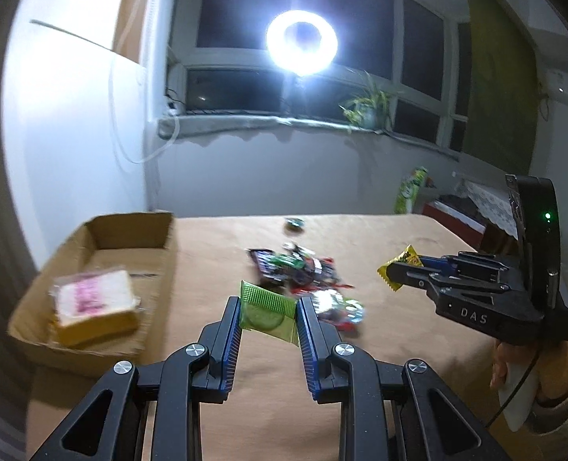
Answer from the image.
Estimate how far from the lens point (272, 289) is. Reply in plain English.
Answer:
Point (272, 289) is at a depth of 31.6 cm.
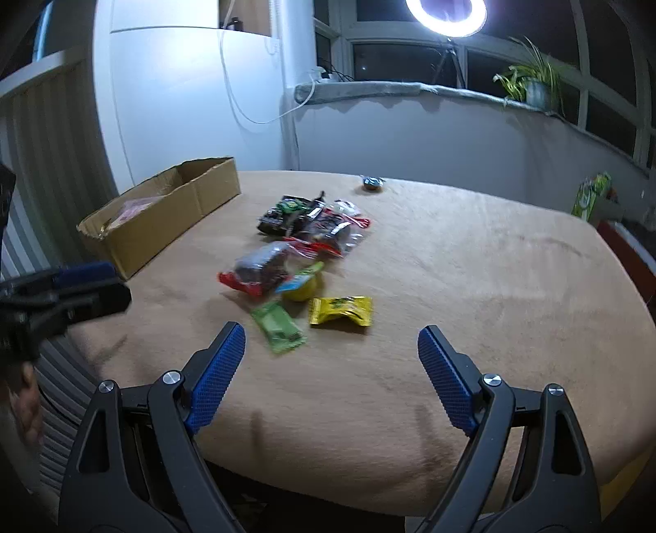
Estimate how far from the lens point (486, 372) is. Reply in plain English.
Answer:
Point (486, 372) is at a depth of 13.5 cm.
